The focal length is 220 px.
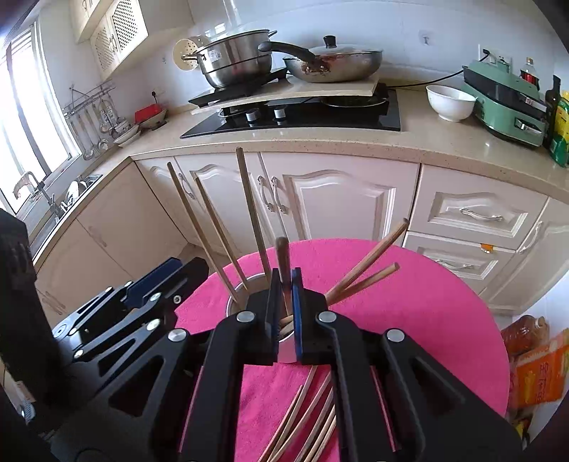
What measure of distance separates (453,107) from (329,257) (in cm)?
50.2

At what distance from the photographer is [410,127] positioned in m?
0.43

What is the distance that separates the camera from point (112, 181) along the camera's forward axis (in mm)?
816

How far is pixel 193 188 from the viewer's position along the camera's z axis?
841 mm

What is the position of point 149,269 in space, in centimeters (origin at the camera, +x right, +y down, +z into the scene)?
(-82.2, 30.7, 110.9)

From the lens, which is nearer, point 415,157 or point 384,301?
point 384,301

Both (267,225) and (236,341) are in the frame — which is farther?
(267,225)

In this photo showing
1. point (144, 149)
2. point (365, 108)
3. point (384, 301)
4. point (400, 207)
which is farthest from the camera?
point (144, 149)

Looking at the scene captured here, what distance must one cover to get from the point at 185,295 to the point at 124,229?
3.714ft

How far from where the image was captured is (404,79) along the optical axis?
2.205 ft

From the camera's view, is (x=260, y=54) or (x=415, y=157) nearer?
(x=415, y=157)

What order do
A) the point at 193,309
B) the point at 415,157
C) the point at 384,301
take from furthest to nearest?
1. the point at 415,157
2. the point at 193,309
3. the point at 384,301

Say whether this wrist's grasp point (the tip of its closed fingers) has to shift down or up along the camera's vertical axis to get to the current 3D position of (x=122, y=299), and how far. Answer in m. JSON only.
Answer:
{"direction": "down", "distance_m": 0.021}

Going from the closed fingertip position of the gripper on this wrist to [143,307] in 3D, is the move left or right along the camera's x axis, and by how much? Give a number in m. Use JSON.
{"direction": "left", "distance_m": 0.077}

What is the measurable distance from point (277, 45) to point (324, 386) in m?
0.55

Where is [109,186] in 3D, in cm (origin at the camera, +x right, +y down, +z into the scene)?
(-86.4, -15.7, 80.2)

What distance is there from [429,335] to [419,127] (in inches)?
17.74

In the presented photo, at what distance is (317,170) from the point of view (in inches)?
20.93

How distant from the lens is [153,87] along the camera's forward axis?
1.21 m

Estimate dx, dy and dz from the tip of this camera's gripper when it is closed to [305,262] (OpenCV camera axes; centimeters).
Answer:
(2.9, 3.4, 21.8)

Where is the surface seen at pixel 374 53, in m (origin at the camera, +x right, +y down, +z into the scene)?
(0.248, -0.469, 0.450)

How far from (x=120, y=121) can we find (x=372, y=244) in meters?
1.76

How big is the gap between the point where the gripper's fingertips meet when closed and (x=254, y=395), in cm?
20.9

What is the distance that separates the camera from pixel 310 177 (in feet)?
1.84

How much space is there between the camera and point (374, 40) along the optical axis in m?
0.60

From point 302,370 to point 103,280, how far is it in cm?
114.5

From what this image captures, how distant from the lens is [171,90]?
1194 mm
